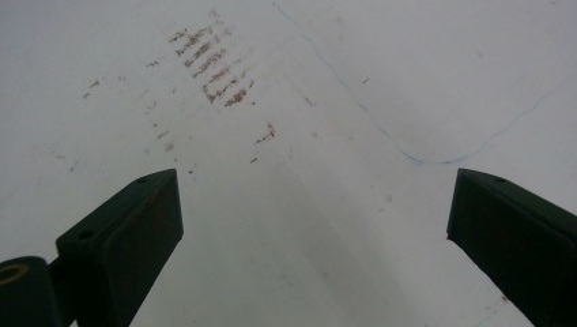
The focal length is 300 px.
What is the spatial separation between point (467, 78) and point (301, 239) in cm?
14.5

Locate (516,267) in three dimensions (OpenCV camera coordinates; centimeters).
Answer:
(5.5, 2.5, 7.1)

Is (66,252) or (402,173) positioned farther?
(402,173)

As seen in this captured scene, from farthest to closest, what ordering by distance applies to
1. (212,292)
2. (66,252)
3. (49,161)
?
(49,161) → (212,292) → (66,252)

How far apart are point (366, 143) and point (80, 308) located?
0.518 feet

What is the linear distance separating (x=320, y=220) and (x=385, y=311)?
6.0 cm

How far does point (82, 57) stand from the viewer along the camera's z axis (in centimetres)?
21.5

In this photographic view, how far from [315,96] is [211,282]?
13.1cm

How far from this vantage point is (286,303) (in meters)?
0.166

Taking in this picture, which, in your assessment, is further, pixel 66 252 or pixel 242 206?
pixel 242 206

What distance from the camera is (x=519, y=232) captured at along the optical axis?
0.225 ft

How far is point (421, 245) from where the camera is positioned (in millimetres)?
167

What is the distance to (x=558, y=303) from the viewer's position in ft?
0.201

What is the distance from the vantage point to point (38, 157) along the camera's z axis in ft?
0.659

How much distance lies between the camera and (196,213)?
18.2 centimetres

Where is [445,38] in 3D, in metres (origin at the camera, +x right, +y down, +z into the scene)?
(0.104, -0.082, 0.193)

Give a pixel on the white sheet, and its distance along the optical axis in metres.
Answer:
[340, 82], 0.193 metres

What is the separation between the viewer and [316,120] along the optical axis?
18.8 centimetres
